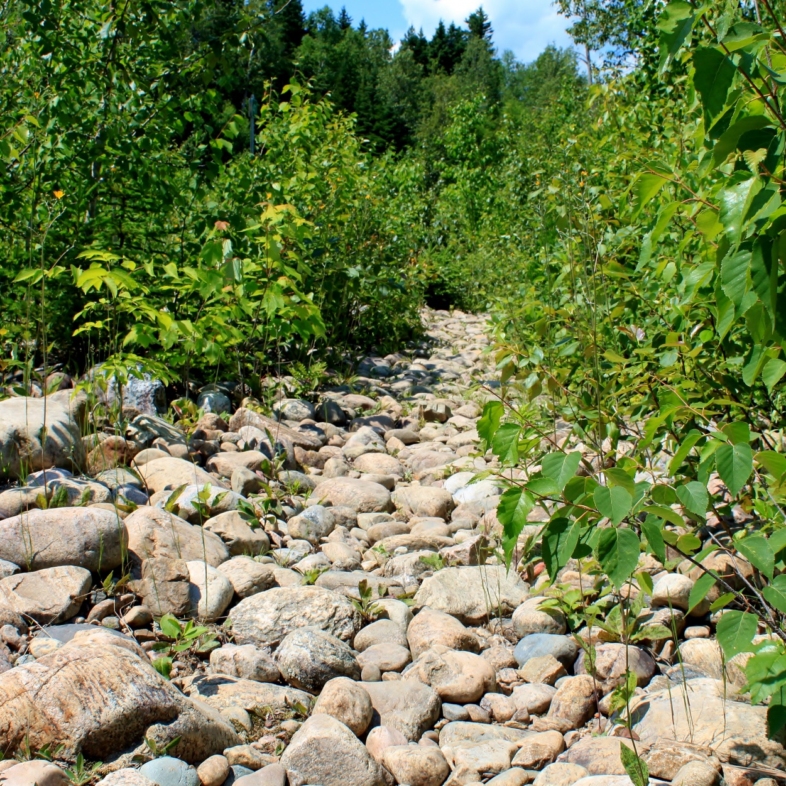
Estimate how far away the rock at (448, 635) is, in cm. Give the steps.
Edges: (406, 637), (476, 637)
Actual size ≈ 24.3 cm
Apparent size = 476 − 406 = 70 px
Focal length ≈ 810 px
Distance = focal length × actual size / apparent size = 810 × 24.3 / 70 = 281.2 cm
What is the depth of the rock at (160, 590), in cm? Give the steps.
Edges: (130, 586), (189, 586)
Actual size ≈ 20.9 cm
Apparent size = 189 − 130 = 59 px
Distance = focal length × actual size / apparent size = 810 × 20.9 / 59 = 286.9 cm
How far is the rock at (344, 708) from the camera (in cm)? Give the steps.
Edges: (320, 693), (372, 719)
Actual size ≈ 16.7 cm
Apparent size = √((372 − 320)² + (719 − 693)²) = 58 px
Distance = focal length × actual size / apparent size = 810 × 16.7 / 58 = 233.2 cm
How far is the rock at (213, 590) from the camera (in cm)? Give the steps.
Edges: (201, 560), (201, 619)
Actual size ≈ 21.0 cm
Apparent size = 619 − 560 = 59 px
Distance = focal length × actual size / apparent size = 810 × 21.0 / 59 = 288.3 cm
